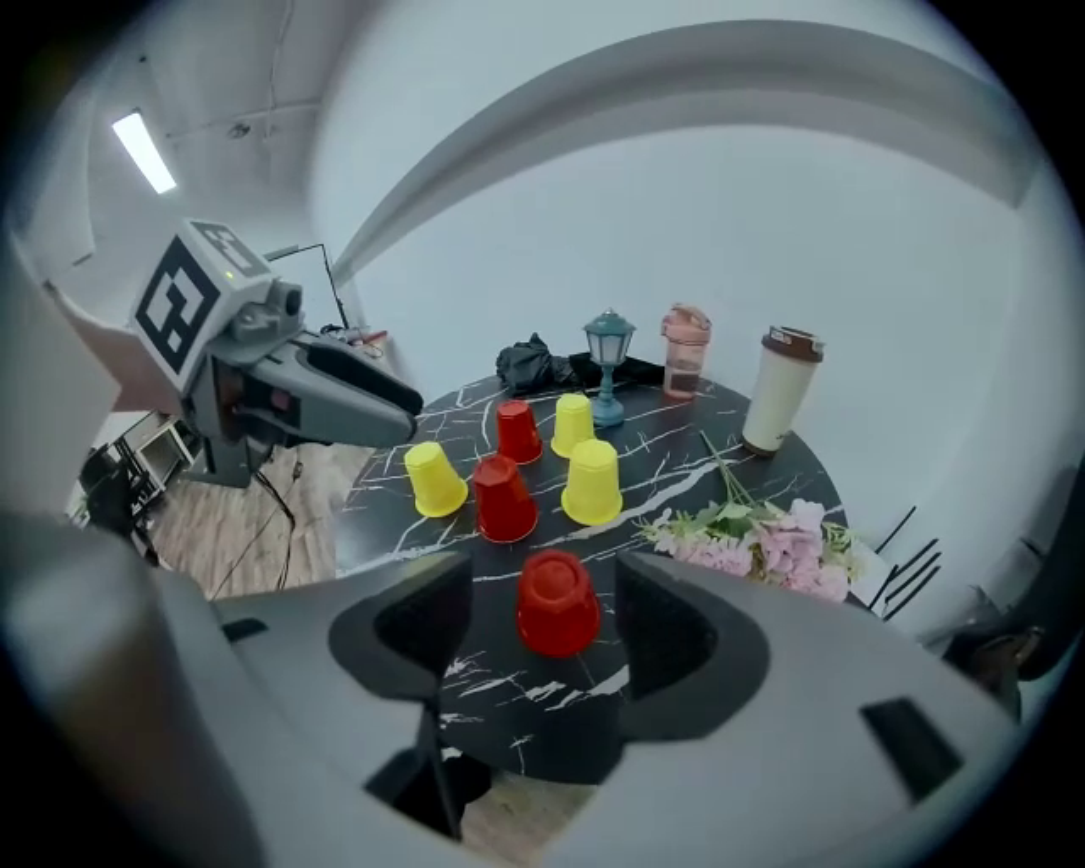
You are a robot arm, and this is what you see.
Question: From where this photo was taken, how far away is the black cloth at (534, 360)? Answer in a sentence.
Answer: The black cloth at (534, 360) appears at a camera distance of 58.5 centimeters.

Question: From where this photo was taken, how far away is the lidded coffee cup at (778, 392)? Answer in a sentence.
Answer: The lidded coffee cup at (778, 392) appears at a camera distance of 27.9 centimeters.

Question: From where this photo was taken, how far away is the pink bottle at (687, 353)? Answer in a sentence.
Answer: The pink bottle at (687, 353) appears at a camera distance of 44.9 centimeters.

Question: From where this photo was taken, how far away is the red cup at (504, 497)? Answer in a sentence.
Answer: The red cup at (504, 497) appears at a camera distance of 25.0 centimeters.

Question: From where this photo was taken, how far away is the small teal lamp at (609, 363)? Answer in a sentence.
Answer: The small teal lamp at (609, 363) appears at a camera distance of 39.1 centimeters.

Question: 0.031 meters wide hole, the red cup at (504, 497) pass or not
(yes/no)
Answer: No.

